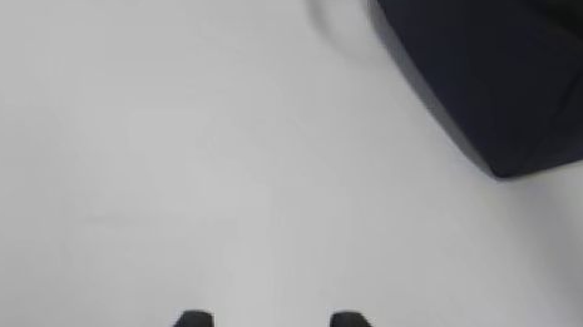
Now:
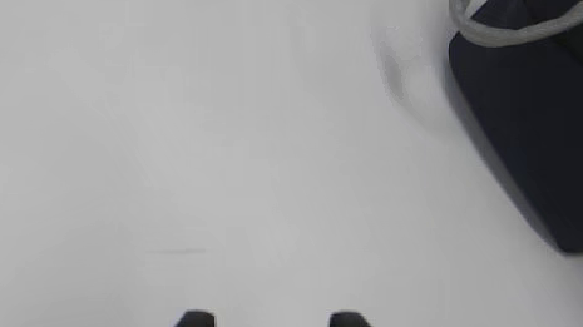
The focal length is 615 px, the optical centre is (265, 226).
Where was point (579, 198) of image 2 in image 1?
[510, 122]
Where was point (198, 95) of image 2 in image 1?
[111, 48]
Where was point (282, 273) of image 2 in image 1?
[222, 231]
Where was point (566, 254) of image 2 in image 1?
[500, 179]
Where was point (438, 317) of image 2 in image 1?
[382, 257]
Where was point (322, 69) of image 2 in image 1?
[242, 8]
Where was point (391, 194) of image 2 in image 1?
[325, 136]
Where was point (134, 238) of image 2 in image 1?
[60, 211]
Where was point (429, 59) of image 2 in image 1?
out of view
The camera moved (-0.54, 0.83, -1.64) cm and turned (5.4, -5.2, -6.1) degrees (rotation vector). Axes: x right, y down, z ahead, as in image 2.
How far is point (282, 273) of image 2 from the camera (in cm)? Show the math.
Same point in image 1: (222, 231)
Lens distortion: small
Without the rotation = (222, 231) rotated by (-5.4, 5.2, 6.1) degrees = (274, 287)
Shift in y = 287 − 273 = 14 px
Pixels from centre = 287 − 226 = 61 px
Depth = (focal length × move down − pixels from centre × move ahead) / shift = (615 × 0.83 − 61 × (-1.64)) / 14 = (510.45 − (-100.04)) / 14 = 610.49 / 14 = 43.6 cm
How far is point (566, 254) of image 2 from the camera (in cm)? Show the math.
Same point in image 1: (500, 179)
Lens distortion: small
Without the rotation = (500, 179) rotated by (-5.4, 5.2, 6.1) degrees = (567, 266)
Shift in y = 266 − 254 = 12 px
Pixels from centre = 266 − 226 = 40 px
Depth = (focal length × move down − pixels from centre × move ahead) / shift = (615 × 0.83 − 40 × (-1.64)) / 12 = (510.45 − (-65.6)) / 12 = 576.05 / 12 = 48.0 cm
